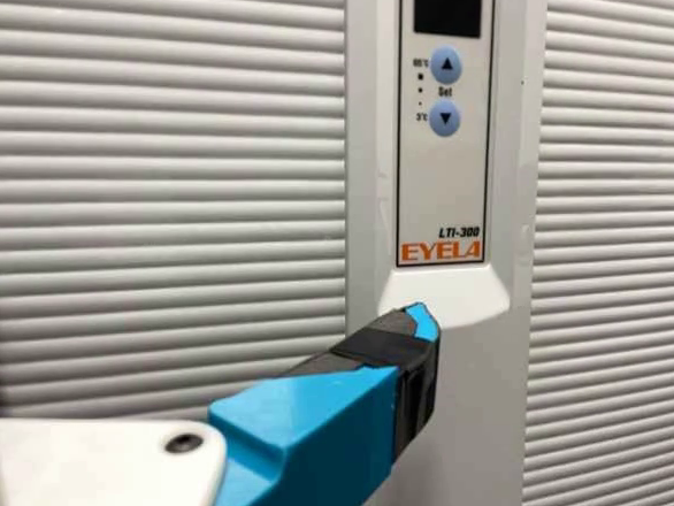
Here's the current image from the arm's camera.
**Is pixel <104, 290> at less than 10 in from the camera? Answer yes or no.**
yes

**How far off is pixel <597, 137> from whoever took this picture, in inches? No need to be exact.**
9 in

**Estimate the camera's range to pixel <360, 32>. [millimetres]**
187 mm

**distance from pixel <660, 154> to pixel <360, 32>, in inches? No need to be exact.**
6 in

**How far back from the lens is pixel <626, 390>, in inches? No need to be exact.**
10 in

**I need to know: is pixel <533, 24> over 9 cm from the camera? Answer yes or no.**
yes

